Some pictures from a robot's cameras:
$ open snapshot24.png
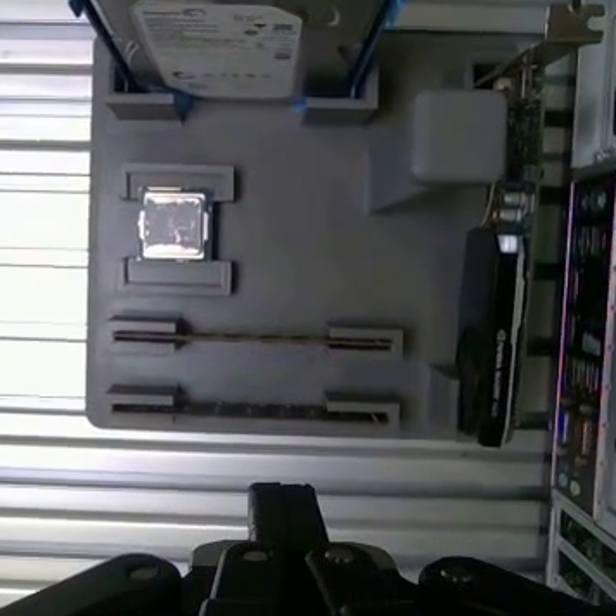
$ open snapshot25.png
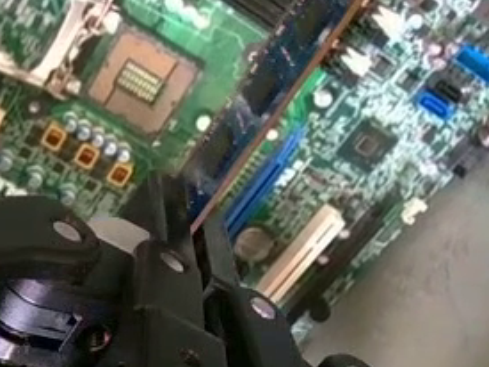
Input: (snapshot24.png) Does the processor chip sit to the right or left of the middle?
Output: left
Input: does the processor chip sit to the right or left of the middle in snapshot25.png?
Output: left
